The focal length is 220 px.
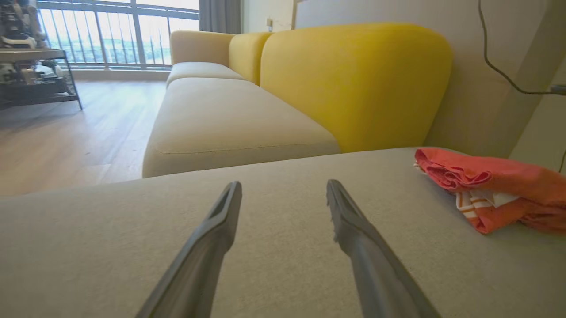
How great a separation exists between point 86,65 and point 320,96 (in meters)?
3.257

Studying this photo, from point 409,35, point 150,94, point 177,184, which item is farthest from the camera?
point 150,94

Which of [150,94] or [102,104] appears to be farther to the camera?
[150,94]

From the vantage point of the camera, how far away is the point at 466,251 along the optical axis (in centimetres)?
24.0

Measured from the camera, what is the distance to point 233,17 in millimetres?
2875

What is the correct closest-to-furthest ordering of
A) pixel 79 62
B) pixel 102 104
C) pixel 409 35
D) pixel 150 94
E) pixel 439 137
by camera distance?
pixel 409 35
pixel 439 137
pixel 102 104
pixel 150 94
pixel 79 62

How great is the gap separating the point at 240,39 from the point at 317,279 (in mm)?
2003

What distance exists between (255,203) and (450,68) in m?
0.719

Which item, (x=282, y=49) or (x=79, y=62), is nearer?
(x=282, y=49)

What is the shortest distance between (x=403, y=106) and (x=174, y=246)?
683 millimetres

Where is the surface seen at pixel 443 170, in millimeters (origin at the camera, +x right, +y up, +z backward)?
(249, -30, -325)

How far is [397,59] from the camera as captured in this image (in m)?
0.577

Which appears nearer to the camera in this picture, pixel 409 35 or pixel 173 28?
pixel 409 35

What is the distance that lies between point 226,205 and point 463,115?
80.6cm

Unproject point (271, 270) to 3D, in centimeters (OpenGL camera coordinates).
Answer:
(-1.0, -11.3, -20.3)

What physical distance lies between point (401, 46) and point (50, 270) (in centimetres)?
76.9

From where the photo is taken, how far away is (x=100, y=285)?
0.178 metres

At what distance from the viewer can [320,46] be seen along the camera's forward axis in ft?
2.669

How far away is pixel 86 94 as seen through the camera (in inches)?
78.55

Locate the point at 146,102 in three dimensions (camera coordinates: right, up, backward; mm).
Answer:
(-1216, 442, -1894)

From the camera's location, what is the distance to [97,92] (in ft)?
6.757

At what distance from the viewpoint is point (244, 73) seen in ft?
5.777

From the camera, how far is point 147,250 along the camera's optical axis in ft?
0.701
